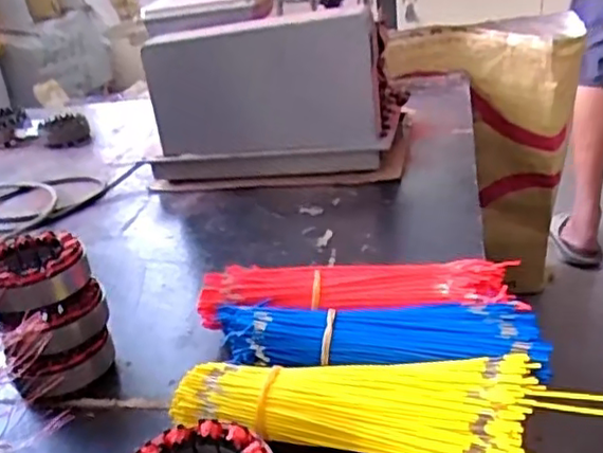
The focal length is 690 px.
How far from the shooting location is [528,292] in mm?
1568

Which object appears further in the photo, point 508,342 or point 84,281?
point 84,281

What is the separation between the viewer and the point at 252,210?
0.870 meters

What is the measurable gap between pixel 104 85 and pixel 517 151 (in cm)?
194.1

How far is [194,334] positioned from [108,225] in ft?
1.044

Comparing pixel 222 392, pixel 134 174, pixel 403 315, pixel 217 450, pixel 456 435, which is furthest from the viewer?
pixel 134 174

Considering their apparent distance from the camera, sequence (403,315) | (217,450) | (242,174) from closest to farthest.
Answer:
(217,450)
(403,315)
(242,174)

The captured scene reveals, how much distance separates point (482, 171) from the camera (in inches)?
53.91

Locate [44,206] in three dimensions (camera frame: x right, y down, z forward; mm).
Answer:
(-354, -27, 950)

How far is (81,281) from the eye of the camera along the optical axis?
0.559 metres

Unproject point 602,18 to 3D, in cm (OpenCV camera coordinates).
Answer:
(63.6, -43.7, 149.9)

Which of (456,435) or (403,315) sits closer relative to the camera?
(456,435)

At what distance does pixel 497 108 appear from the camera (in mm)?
1342

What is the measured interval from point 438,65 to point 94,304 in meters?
0.939

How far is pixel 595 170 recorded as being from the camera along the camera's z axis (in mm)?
1707

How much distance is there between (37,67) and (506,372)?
218.0 cm

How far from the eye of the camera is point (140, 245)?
0.816 metres

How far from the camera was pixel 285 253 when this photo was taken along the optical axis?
746mm

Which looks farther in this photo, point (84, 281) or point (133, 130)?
point (133, 130)

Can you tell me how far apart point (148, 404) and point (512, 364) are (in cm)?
28.2

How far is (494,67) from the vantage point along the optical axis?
4.276ft

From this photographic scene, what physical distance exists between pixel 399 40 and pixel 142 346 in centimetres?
85.4

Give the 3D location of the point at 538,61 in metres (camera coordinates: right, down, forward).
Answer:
(0.415, -0.286, 1.232)
